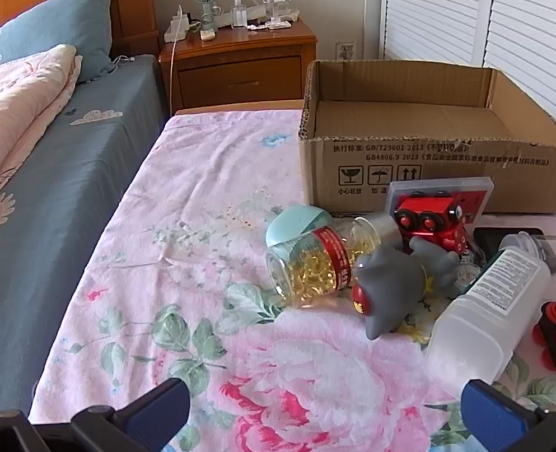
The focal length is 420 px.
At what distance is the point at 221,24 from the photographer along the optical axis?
1.35 metres

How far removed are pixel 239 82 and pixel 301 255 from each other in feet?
3.54

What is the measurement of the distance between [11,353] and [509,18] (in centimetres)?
100.1

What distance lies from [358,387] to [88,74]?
47.32 inches

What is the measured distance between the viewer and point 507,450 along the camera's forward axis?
64 mm

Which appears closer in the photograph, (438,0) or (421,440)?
(421,440)

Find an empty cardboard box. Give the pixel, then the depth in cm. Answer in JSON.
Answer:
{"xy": [443, 160], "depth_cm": 32.0}

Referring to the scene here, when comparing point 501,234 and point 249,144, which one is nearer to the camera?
point 501,234

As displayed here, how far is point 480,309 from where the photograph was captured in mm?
195

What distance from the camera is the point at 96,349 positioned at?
27.9cm

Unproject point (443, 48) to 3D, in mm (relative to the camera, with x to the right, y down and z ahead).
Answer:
(452, -523, 1052)

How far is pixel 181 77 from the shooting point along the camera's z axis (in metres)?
1.20

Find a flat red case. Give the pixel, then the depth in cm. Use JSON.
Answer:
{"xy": [475, 198], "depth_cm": 31.6}

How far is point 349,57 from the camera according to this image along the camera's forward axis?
5.327 feet

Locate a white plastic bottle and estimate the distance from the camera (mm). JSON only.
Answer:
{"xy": [491, 311], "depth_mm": 193}

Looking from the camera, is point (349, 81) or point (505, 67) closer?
point (349, 81)

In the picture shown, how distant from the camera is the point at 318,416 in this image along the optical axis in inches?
8.77

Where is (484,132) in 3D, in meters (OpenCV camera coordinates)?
(0.244, -0.120, 0.453)

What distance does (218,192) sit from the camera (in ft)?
1.38

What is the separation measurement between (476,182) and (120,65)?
3.938 feet

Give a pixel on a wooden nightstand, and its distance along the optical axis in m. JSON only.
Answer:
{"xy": [242, 54], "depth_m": 1.185}
